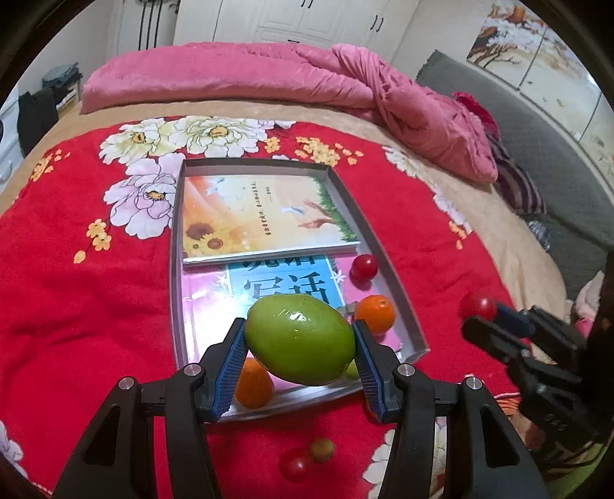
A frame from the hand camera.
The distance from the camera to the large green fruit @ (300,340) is 93mm.
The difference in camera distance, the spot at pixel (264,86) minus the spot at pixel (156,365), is 339mm.
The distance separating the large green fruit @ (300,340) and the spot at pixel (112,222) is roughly 257mm.
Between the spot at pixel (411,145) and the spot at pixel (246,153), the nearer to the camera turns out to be the spot at pixel (246,153).
